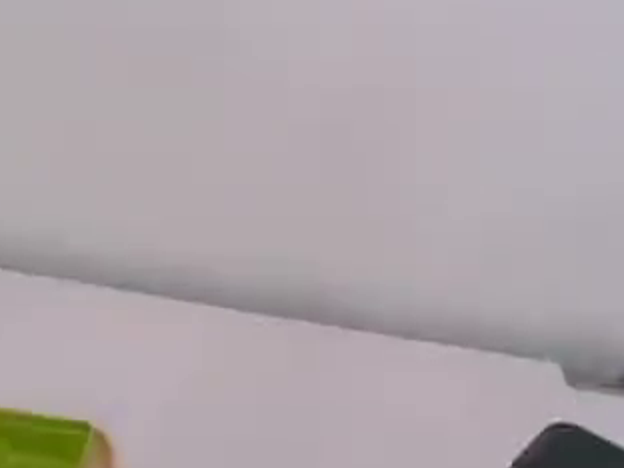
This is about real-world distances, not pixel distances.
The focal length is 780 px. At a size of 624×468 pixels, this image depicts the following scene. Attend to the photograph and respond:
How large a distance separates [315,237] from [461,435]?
191 millimetres

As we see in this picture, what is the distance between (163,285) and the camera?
68.6 cm

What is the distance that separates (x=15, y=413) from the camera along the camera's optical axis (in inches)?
17.82

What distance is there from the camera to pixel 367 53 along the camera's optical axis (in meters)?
0.577

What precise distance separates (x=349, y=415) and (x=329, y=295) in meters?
0.131

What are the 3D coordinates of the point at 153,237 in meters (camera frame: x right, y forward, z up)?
(-0.136, 0.664, -0.002)

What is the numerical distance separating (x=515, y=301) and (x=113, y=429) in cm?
34.4

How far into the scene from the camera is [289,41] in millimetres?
575

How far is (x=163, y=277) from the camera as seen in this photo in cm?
68.2

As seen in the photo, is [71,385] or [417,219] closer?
[71,385]

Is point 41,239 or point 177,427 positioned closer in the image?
point 177,427

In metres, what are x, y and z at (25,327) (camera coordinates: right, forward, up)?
(-0.221, 0.598, -0.071)

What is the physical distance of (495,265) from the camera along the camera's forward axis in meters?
0.658

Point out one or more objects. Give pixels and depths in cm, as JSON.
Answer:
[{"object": "wall", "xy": [277, 33], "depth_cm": 57.3}]

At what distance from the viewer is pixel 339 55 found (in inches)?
22.76

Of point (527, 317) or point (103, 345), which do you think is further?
point (527, 317)

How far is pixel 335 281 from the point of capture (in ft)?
2.213

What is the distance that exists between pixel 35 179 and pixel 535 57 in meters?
0.412
